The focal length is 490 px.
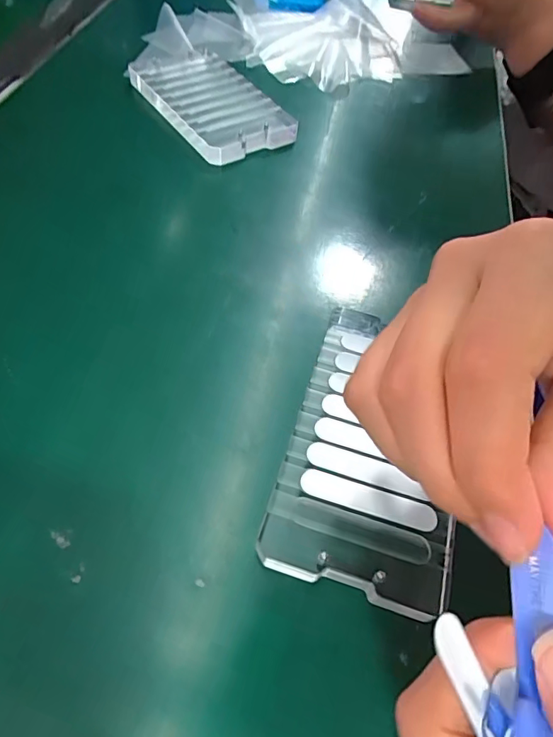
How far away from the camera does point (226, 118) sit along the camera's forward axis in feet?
1.077

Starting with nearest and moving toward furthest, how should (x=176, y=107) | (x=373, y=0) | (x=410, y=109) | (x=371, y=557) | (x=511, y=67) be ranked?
(x=371, y=557) < (x=176, y=107) < (x=410, y=109) < (x=511, y=67) < (x=373, y=0)

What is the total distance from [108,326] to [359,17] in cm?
35.3

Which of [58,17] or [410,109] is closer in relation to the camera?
[410,109]

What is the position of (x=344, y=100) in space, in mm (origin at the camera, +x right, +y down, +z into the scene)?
(53, -207, 379)

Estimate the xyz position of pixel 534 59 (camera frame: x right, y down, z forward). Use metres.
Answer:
(0.211, -0.252, 0.401)

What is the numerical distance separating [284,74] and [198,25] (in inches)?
4.02

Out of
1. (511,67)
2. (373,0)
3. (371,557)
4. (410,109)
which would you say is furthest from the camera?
(373,0)

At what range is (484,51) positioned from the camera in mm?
408

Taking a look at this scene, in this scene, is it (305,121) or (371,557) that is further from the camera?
(305,121)

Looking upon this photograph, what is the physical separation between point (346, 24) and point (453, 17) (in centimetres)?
10.3

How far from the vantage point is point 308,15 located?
44.4cm

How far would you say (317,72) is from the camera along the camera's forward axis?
39.8 centimetres

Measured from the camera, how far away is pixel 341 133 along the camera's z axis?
346 mm

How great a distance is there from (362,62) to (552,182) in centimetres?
24.1

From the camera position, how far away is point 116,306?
0.316 m

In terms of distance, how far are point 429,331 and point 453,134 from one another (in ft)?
0.964

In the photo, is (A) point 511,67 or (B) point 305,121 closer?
(B) point 305,121

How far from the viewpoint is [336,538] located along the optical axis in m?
0.177

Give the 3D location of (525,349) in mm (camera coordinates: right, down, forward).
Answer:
(53, -4, 104)

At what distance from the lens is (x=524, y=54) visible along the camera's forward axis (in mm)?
398

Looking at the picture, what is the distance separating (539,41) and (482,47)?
0.041 metres

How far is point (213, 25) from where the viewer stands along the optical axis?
1.380 feet
